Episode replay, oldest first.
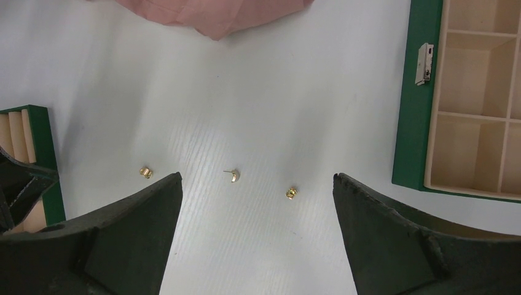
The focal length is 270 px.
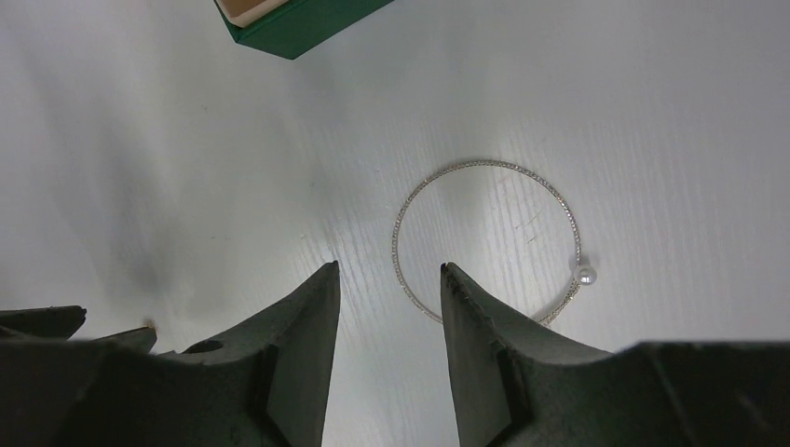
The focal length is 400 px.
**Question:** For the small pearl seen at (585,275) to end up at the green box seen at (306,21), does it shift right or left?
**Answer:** Left.

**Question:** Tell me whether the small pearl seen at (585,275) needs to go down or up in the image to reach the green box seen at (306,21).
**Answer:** Up.

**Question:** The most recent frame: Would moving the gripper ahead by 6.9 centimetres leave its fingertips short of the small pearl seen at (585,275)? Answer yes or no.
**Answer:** No.

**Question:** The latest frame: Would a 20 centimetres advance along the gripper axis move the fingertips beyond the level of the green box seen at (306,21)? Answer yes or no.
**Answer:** Yes.

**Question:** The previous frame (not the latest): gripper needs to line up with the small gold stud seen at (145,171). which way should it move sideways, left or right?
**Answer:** Left.

